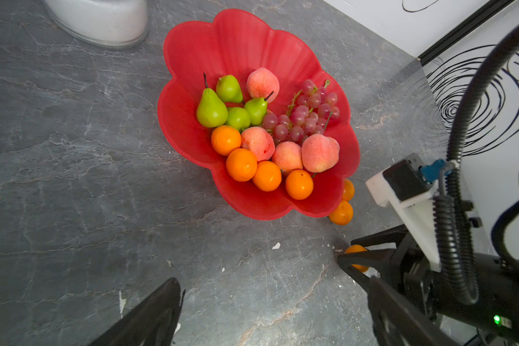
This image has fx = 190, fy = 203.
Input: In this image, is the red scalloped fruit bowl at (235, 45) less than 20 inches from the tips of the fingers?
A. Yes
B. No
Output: A.
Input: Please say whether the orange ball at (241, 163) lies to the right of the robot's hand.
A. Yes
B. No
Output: B.
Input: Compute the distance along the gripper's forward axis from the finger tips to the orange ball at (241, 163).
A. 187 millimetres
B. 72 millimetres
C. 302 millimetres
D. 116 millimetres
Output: D.
